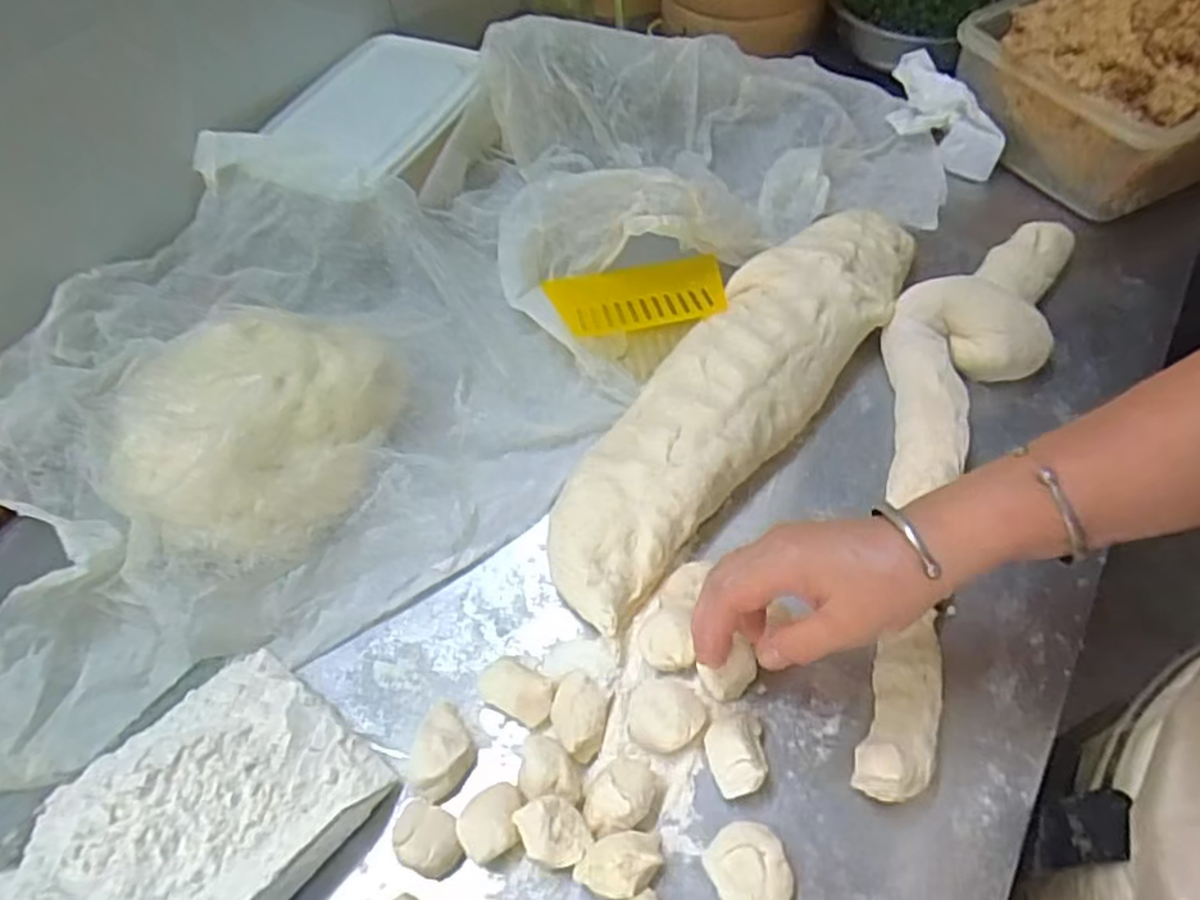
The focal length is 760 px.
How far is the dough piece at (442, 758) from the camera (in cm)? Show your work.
Opposite edges: (457, 710), (415, 794)
True size ≈ 5.4 cm
Size in the image = √((457 − 415)² + (794 − 710)²) = 94 px
Distance = focal length × true size ÷ size in the image = 760 × 5.4 ÷ 94 = 43.7 cm
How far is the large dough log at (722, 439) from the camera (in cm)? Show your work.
Opposite edges: (881, 214), (562, 598)
True size ≈ 35.6 cm
Size in the image = √((881 − 562)² + (598 − 214)²) = 499 px
Distance = focal length × true size ÷ size in the image = 760 × 35.6 ÷ 499 = 54.2 cm
